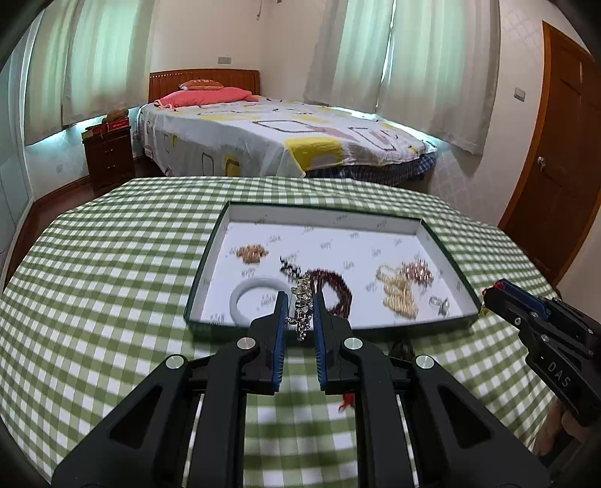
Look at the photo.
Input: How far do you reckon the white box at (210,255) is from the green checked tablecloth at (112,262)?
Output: around 15.2 centimeters
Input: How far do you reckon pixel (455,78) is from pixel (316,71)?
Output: around 122.8 centimeters
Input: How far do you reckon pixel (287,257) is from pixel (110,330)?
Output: around 23.3 centimeters
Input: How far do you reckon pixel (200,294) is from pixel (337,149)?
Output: around 57.6 centimeters
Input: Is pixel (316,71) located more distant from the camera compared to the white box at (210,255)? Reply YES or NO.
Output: YES
